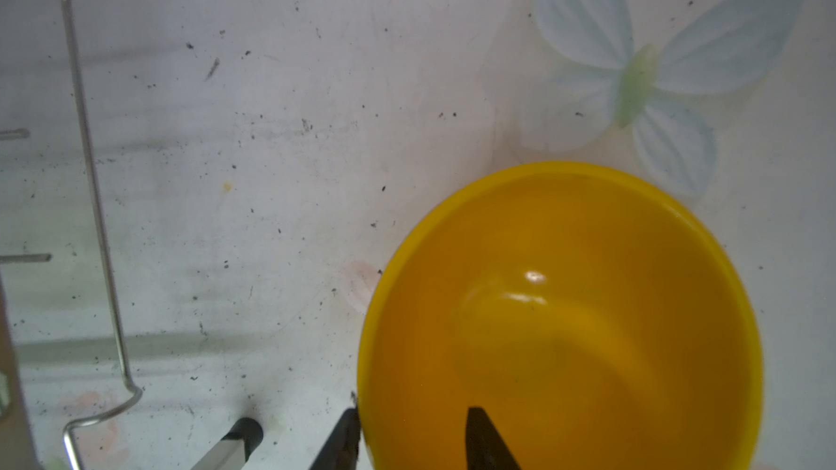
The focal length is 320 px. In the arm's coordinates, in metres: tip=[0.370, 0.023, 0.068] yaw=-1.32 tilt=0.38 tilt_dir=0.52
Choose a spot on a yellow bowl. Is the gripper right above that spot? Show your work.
Yellow bowl: pixel (560, 307)
Spot straight below the gripper: (412, 403)
Gap right in the picture: about 0.056 m
Gap up in the picture: about 0.024 m
Picture right, in the arm's axes = (cos(yaw), sin(yaw)) = (cos(-1.32), sin(-1.32)) = (0.248, -0.969)
Picture up, in the arm's axes = (-sin(yaw), cos(yaw)) = (0.969, 0.248)
Move = gap right * picture right + gap up * picture up = 0.056 * (0.248, -0.969) + 0.024 * (0.969, 0.248) = (0.037, -0.048) m
New position = tip + move = (0.370, 0.023) + (0.037, -0.048) = (0.407, -0.025) m
Distance to move = sqrt(0.037^2 + (-0.048)^2) = 0.061 m
Lined up (within 0.02 m)? 0.061 >= 0.02, so no
